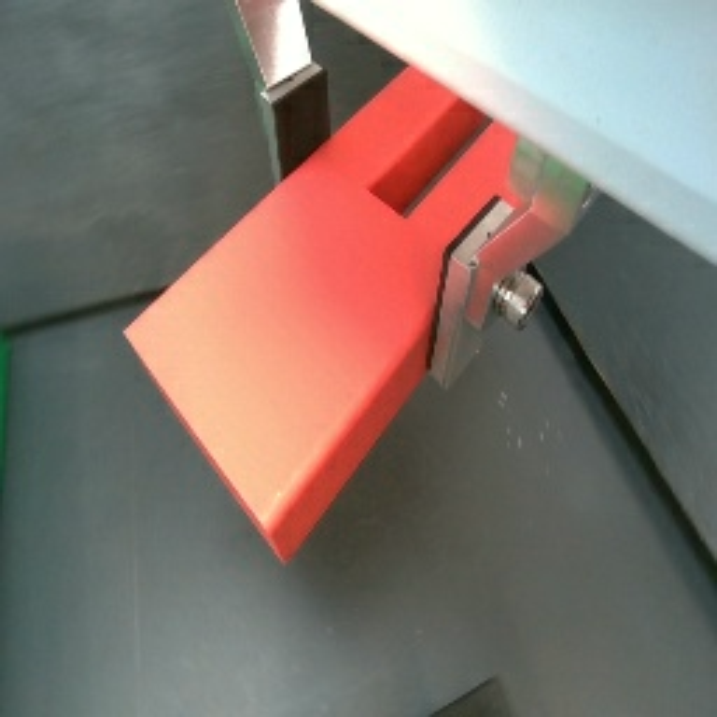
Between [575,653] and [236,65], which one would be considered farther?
[236,65]

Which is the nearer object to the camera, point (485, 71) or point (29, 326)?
point (485, 71)

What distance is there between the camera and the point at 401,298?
5.17 inches

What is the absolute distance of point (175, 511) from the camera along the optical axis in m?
0.211

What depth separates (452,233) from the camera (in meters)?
0.142

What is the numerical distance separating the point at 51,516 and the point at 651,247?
12.80 inches

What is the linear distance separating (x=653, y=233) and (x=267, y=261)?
0.216 m

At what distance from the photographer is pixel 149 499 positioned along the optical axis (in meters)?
0.213

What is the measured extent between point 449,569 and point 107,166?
249 millimetres

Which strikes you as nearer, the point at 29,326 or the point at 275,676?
the point at 275,676

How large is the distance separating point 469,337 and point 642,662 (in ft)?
0.472

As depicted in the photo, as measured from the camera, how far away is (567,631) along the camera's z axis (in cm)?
18.8

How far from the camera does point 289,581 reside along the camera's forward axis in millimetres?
197

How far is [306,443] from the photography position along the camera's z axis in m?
0.113

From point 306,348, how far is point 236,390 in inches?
0.84

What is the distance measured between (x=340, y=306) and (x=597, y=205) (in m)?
0.206

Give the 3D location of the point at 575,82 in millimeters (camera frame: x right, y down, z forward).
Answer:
(31, -29, 60)

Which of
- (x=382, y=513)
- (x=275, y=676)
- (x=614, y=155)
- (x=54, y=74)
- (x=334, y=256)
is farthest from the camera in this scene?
(x=54, y=74)

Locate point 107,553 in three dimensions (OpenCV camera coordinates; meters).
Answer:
(-0.112, 0.068, 0.201)

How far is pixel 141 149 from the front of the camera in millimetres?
255

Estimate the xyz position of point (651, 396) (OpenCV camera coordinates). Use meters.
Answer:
(0.153, 0.015, 0.221)

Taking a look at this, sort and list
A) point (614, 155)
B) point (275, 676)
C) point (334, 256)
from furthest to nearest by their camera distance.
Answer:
point (275, 676) > point (334, 256) > point (614, 155)

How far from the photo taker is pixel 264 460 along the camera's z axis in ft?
0.367
